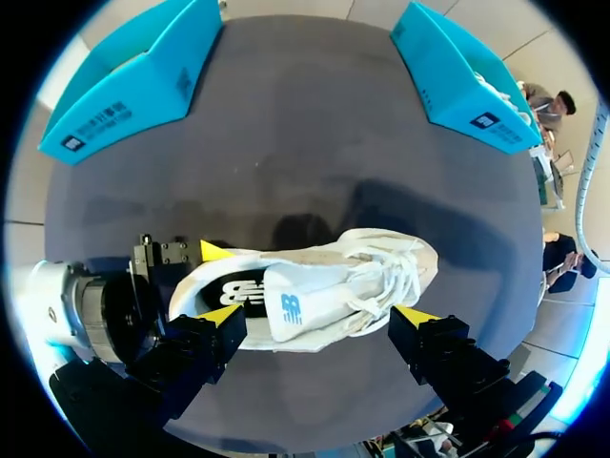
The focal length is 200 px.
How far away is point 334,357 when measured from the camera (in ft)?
0.803

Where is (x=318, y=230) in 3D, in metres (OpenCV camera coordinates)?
(0.001, -0.005, 0.246)

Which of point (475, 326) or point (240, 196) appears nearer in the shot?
point (240, 196)

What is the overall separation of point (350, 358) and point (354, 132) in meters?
0.325

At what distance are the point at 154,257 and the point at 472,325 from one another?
52.9 centimetres

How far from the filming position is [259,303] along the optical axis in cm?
19.1

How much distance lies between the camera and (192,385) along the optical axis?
0.043 meters

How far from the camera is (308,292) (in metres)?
0.146

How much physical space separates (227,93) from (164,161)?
13.9cm

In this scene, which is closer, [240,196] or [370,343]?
[240,196]

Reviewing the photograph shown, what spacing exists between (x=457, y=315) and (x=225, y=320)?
1.260ft

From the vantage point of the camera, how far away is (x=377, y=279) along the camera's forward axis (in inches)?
6.67

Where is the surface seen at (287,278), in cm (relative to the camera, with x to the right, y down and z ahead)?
(-2.2, 3.1, 14.3)

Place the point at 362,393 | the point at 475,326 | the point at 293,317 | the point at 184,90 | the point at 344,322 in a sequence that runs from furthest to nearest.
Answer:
the point at 475,326 > the point at 362,393 > the point at 184,90 > the point at 344,322 > the point at 293,317

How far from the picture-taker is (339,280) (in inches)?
6.35

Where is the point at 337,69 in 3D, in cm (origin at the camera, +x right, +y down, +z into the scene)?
(3.4, -28.5, 25.8)

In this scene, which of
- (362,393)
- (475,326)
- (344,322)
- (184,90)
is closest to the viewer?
(344,322)

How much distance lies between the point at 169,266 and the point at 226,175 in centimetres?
14.4

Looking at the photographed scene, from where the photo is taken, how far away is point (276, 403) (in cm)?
22.7

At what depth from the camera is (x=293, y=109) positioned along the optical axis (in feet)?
0.799

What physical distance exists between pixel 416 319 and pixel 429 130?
33.9 centimetres

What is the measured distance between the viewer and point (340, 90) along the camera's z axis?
0.844ft

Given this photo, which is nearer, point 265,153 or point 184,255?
point 184,255
